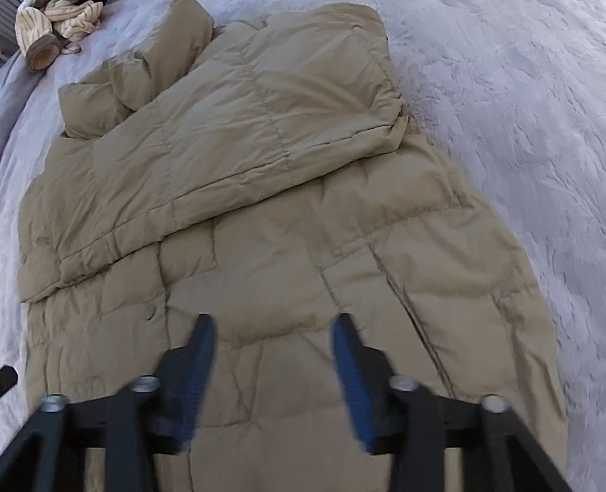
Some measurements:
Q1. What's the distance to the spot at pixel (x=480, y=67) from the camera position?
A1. 23.3 centimetres.

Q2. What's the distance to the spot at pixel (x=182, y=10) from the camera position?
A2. 27.3 centimetres.

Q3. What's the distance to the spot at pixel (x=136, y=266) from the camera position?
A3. 25.8 centimetres.

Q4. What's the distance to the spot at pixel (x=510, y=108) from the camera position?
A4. 21.9 centimetres.

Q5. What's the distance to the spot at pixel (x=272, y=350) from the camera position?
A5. 19.3 centimetres.

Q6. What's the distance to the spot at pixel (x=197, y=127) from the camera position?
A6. 24.7 centimetres.

